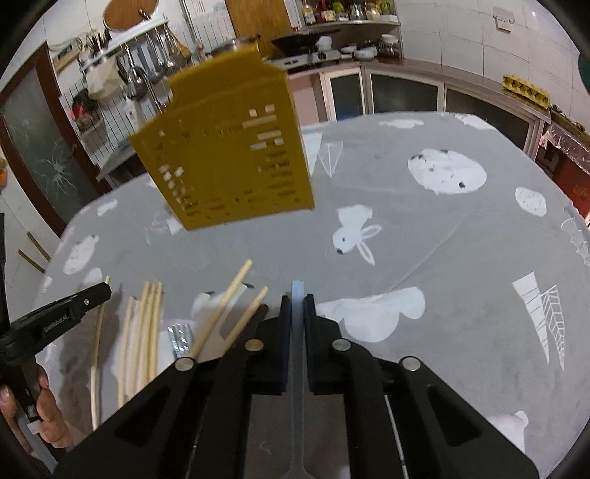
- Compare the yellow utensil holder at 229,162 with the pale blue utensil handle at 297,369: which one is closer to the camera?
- The pale blue utensil handle.
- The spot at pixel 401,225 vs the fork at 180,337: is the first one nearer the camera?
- No.
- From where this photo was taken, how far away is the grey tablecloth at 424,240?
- Roughly 6.7 inches.
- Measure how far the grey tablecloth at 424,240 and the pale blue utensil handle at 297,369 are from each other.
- Roughly 5.6 inches.
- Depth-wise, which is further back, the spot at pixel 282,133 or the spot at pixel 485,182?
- The spot at pixel 485,182.
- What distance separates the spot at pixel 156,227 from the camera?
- Roughly 10.3 inches.
